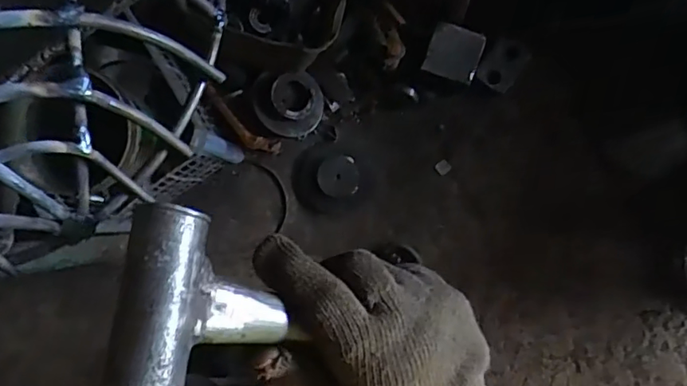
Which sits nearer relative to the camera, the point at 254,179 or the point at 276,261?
the point at 276,261

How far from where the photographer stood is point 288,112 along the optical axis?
1.012 m

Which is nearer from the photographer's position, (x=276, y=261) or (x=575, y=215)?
(x=276, y=261)

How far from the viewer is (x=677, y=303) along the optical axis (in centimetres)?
109.7

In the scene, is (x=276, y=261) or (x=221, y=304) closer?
(x=221, y=304)

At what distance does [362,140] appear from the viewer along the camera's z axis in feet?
3.686

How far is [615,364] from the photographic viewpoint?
1.114m

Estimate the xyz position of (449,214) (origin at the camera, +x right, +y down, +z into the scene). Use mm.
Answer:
(218, 43, 1157)

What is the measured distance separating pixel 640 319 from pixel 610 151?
1.100 feet

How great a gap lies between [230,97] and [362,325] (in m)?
0.838

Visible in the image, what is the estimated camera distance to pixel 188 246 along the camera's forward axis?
0.222 m

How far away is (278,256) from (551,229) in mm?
956

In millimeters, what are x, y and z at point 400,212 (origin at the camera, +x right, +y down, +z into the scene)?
(116, 40, 1154)

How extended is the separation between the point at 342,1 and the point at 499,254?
572 millimetres

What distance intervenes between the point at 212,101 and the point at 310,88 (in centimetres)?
18.0

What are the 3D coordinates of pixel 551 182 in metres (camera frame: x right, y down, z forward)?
(0.412, -0.021, 1.117)

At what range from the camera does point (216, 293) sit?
23.7 centimetres

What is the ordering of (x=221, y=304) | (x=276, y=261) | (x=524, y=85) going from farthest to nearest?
(x=524, y=85), (x=276, y=261), (x=221, y=304)

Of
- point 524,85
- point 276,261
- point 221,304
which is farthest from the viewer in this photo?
point 524,85

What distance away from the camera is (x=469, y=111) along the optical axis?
1.112m

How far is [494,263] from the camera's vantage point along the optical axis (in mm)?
1127

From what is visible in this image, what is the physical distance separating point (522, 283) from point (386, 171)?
345mm

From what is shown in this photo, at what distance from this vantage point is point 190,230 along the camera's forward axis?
8.80 inches
